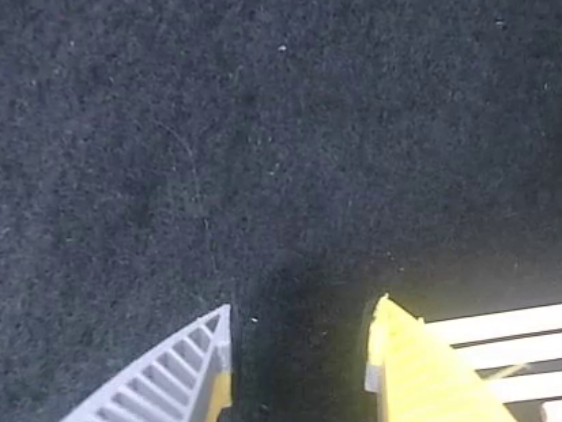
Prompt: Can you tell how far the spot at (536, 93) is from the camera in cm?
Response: 15

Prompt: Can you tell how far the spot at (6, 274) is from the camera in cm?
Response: 14

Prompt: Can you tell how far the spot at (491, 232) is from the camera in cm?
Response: 14

